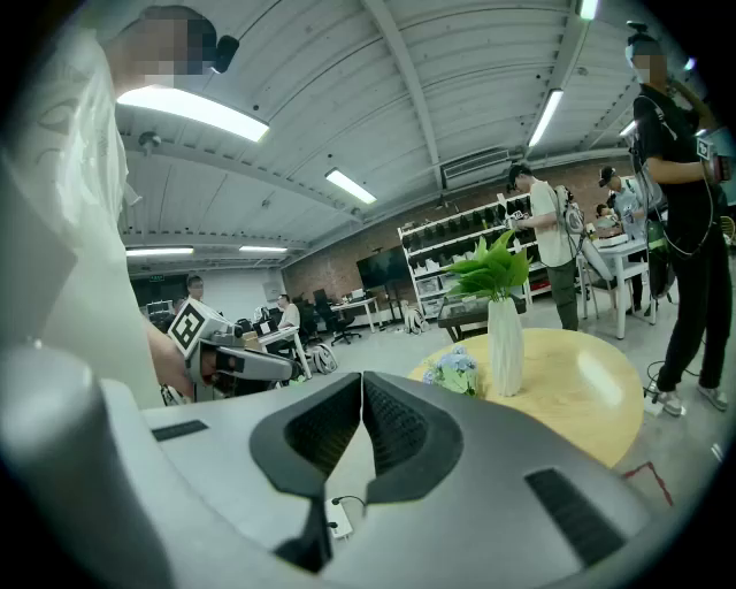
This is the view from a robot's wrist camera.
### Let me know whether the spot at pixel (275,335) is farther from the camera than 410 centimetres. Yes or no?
no

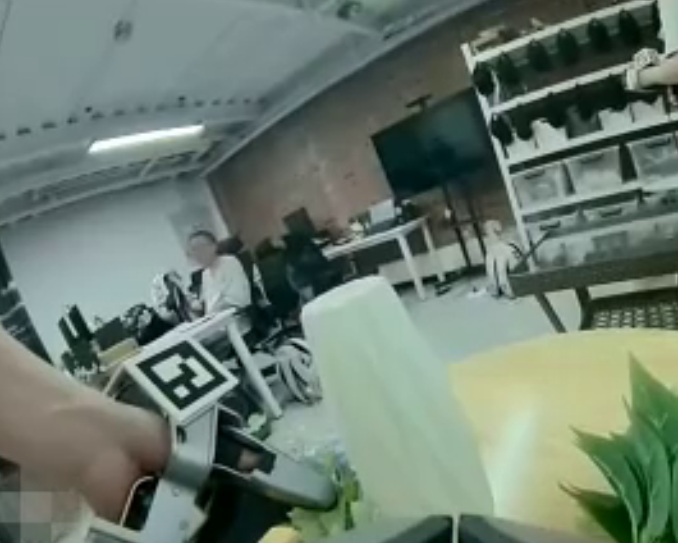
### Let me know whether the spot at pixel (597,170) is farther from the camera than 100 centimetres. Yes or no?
yes

